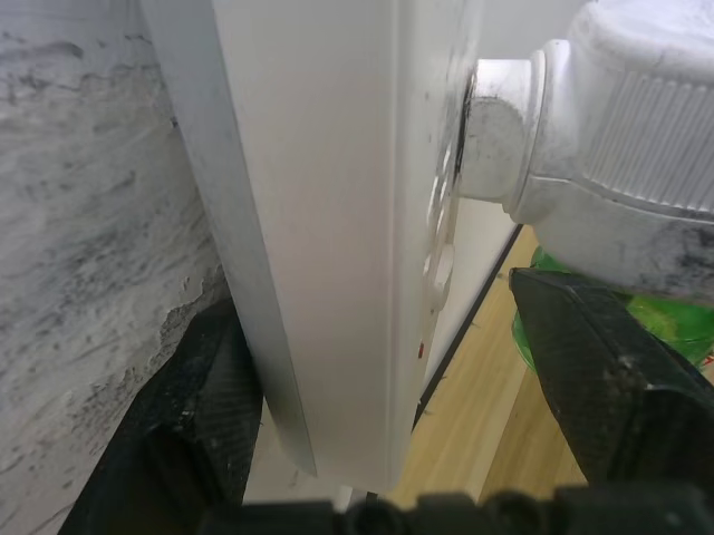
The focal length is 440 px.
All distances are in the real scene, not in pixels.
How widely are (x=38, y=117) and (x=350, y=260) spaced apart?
44 millimetres

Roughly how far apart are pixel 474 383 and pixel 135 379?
0.980ft

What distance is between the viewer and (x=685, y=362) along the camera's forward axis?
6.0 cm

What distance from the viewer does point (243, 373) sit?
0.079 m

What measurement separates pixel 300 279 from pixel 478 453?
0.905ft

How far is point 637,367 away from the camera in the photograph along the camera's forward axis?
0.197ft

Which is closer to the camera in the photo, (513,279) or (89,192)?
(89,192)

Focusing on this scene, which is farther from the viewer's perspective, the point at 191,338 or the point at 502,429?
the point at 502,429

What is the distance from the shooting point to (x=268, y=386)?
81 mm

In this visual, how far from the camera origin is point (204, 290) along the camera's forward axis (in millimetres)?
87

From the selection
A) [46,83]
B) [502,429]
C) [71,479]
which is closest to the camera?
[46,83]

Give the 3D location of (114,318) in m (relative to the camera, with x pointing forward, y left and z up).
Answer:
(0.072, 0.040, -0.008)

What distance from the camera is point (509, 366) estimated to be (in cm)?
34.9

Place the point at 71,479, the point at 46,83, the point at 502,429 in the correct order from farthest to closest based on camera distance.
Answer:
the point at 502,429
the point at 71,479
the point at 46,83

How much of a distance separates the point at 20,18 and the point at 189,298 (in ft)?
0.160

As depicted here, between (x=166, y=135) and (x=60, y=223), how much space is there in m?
0.021

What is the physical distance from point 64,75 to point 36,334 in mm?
36

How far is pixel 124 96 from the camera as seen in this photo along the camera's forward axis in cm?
6.3

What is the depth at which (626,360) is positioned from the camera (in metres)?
0.061

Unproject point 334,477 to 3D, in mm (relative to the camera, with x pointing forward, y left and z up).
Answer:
(103, 5, -49)

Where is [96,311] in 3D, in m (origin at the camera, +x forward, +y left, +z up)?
(0.069, 0.041, -0.007)

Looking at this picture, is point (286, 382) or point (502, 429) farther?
point (502, 429)

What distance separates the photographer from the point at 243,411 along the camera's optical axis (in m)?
0.077
